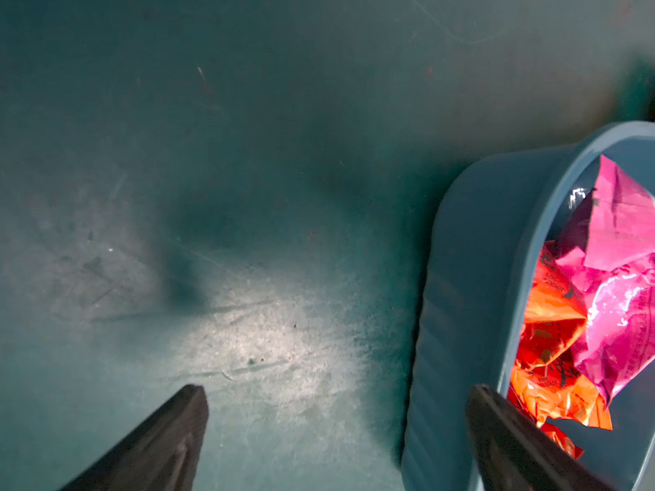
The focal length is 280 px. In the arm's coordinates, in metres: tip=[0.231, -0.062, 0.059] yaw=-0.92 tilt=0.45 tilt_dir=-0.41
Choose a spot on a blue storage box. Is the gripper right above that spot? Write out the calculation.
Blue storage box: at (462, 284)
Spot straight below the gripper: (299, 329)
Error right in the image ≈ 0.064 m
Error up in the image ≈ 0.027 m
Image right, in the arm's axes = (cos(yaw), sin(yaw)) = (cos(-0.92), sin(-0.92)) = (0.606, -0.796)
Image up, in the arm's axes = (-sin(yaw), cos(yaw)) = (0.796, 0.606)
Move = error right × image right + error up × image up = 0.064 × (0.606, -0.796) + 0.027 × (0.796, 0.606) = (0.060, -0.035) m
Target = tip + move = (0.231, -0.062) + (0.060, -0.035) = (0.291, -0.097) m
Distance to move = √(0.060² + (-0.035)²) = 0.069 m
Lined up (within 0.02 m)? 0.069 ≥ 0.02, so no
